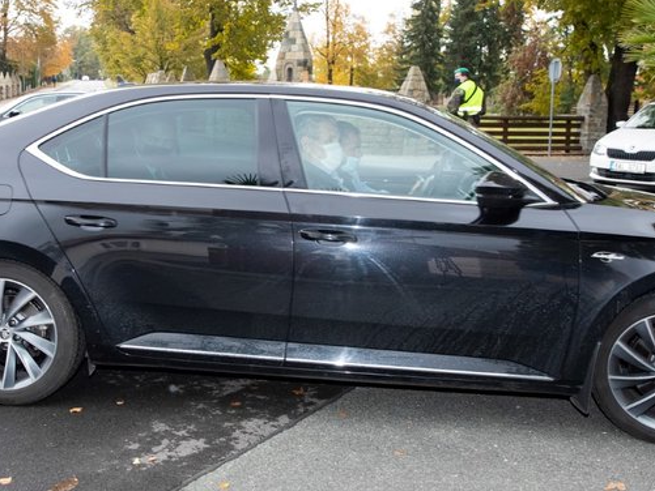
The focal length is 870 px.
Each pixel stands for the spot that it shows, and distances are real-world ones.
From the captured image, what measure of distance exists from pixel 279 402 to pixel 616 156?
12.4 meters

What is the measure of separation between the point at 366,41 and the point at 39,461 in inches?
2604

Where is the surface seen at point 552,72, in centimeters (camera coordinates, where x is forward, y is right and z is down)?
(2621, 648, -504)

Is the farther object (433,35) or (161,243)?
(433,35)

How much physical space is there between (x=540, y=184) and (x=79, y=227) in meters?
2.28

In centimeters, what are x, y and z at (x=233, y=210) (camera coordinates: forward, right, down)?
(423, -46, -17)

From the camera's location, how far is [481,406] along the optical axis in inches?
191

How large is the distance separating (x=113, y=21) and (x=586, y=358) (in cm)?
5782

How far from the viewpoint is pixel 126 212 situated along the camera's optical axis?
426 cm

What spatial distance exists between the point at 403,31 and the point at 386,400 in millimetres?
72380

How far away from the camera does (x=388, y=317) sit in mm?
4244

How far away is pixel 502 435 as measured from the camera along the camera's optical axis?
443 centimetres

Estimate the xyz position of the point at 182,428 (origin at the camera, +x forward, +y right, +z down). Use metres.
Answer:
(4.28, -0.72, 0.91)

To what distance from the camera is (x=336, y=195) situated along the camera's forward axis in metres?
4.27

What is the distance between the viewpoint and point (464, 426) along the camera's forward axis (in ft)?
14.9

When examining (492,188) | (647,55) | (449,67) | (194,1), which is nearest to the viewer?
(492,188)

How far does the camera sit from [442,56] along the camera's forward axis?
2831 inches

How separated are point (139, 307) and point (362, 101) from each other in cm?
152

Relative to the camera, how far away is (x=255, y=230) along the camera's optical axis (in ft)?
13.8

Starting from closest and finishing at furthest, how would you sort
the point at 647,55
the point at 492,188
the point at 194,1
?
the point at 492,188 → the point at 647,55 → the point at 194,1

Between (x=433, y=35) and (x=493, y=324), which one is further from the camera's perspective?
(x=433, y=35)

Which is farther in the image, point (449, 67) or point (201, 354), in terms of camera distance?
point (449, 67)

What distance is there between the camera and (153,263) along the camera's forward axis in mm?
4253
